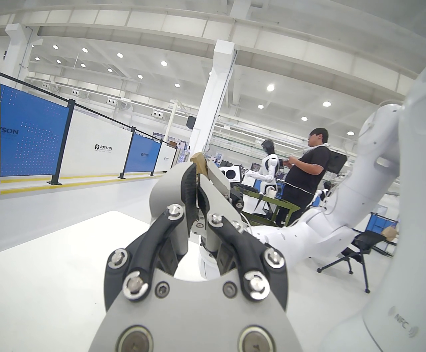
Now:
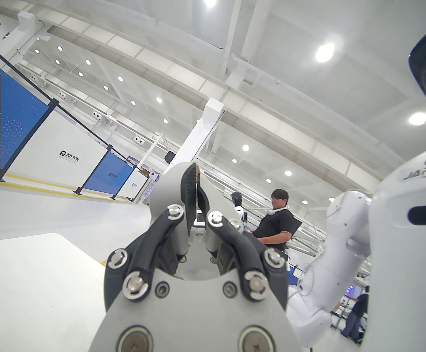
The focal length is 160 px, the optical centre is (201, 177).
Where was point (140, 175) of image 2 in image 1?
[169, 148]
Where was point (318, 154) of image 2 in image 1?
[360, 72]
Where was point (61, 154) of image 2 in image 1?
[96, 147]
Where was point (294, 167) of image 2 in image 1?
[332, 95]
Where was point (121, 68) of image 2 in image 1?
[116, 43]
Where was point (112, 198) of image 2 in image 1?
[151, 175]
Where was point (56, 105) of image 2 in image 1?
[74, 104]
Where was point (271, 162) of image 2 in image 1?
[303, 96]
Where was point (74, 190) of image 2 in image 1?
[118, 176]
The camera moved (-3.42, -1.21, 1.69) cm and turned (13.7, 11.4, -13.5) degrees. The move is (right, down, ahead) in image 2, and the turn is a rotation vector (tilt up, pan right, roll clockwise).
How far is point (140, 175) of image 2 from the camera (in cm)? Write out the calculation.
Match in image 1: (169, 148)
Lens distortion: small
With the camera's turn undone = (169, 148) rotated by (-13.7, -11.4, 13.5) degrees = (139, 175)
Shift in x = 139 - 140 = -1 px, too small to triangulate
Estimated depth: about 556.1 cm
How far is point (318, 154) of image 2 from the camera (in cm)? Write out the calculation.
Match in image 1: (360, 72)
Lens distortion: too large to triangulate
Estimated depth: about 476.2 cm
